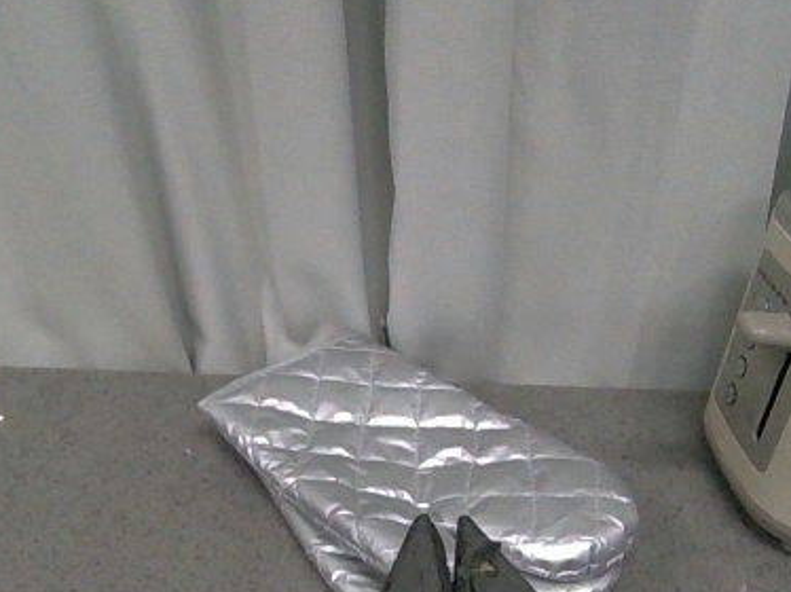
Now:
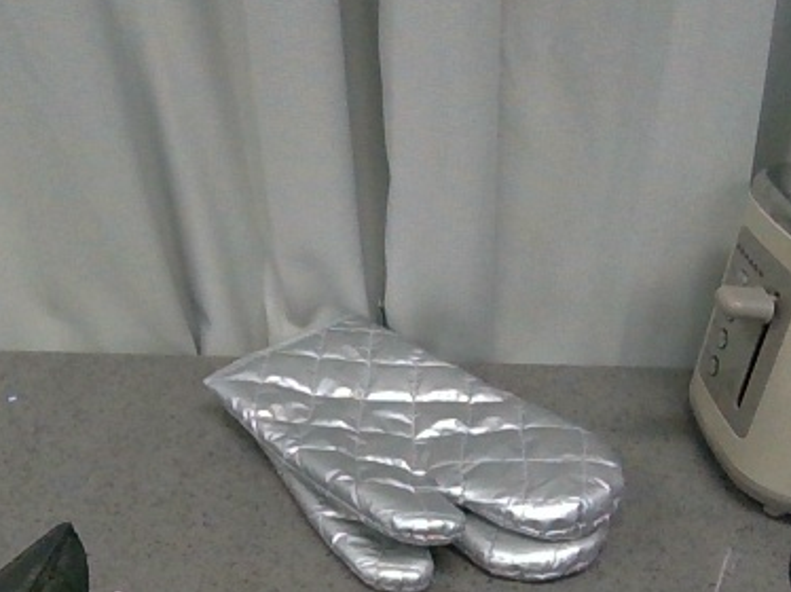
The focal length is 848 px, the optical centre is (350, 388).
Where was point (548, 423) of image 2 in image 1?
[558, 454]
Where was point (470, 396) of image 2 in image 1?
[476, 422]
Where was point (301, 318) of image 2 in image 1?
[300, 336]
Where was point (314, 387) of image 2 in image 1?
[313, 412]
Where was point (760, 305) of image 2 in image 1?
[785, 333]
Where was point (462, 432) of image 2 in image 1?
[467, 462]
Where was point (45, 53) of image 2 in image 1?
[34, 59]
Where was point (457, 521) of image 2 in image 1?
hidden
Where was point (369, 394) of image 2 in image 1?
[370, 419]
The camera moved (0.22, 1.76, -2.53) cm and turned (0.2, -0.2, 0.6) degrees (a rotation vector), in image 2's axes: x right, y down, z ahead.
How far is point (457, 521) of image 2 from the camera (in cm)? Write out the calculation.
Same point in image 1: hidden, so can't triangulate
Estimated depth ≈ 45.7 cm
